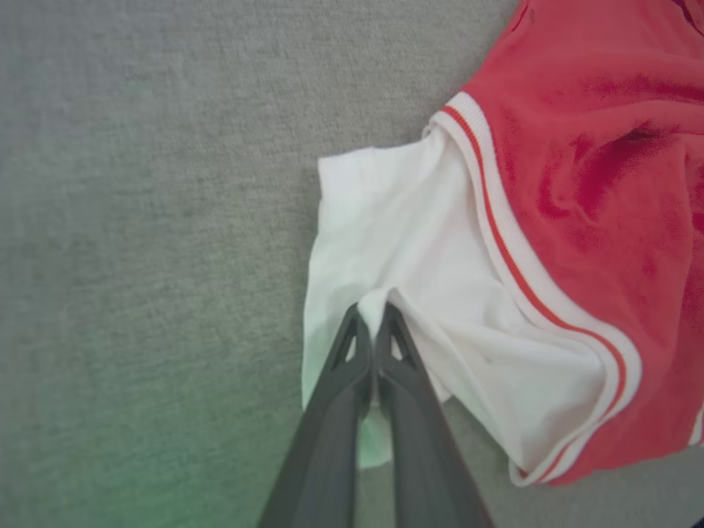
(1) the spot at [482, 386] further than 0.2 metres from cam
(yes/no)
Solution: No.
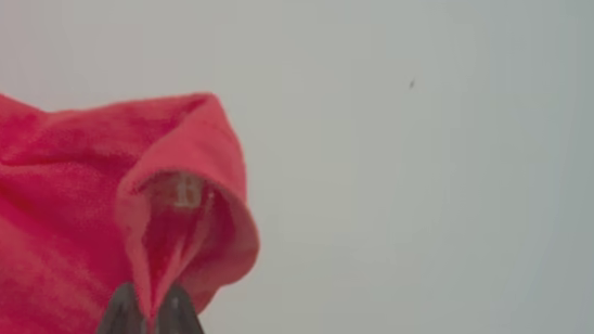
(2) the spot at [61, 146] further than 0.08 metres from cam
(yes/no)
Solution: Yes.
